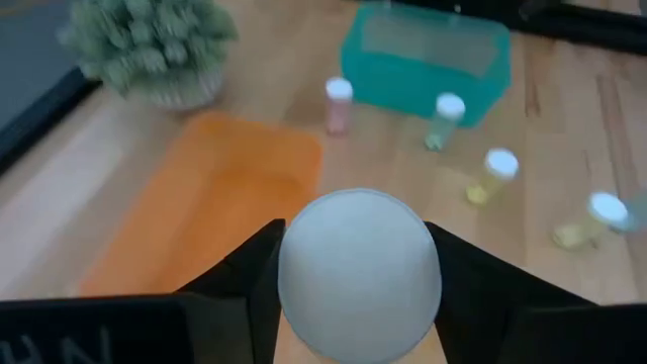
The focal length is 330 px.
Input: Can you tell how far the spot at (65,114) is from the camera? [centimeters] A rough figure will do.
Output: Depth: 39 centimeters.
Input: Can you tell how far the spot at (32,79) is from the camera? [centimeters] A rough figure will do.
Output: Its depth is about 45 centimeters.
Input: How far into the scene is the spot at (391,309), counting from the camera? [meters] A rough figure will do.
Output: Close to 0.08 meters.
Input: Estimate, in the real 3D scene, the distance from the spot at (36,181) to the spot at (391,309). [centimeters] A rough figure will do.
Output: Best guess: 41 centimeters.
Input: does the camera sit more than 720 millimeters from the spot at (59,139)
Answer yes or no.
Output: no
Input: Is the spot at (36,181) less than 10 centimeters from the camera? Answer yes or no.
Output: no
